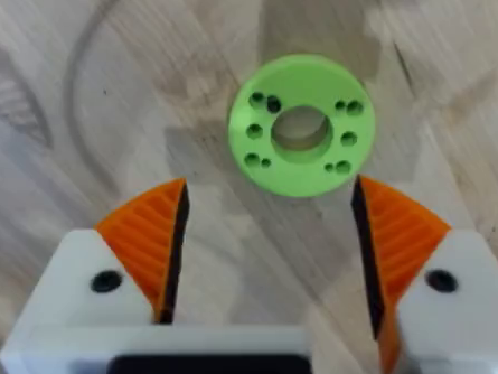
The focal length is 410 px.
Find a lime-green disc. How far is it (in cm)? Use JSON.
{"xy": [301, 81], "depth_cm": 23.2}
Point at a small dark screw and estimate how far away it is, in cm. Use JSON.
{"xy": [441, 279], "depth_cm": 13.8}
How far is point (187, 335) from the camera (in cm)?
11.5
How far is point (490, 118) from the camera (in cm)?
26.5
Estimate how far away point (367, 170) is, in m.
0.281
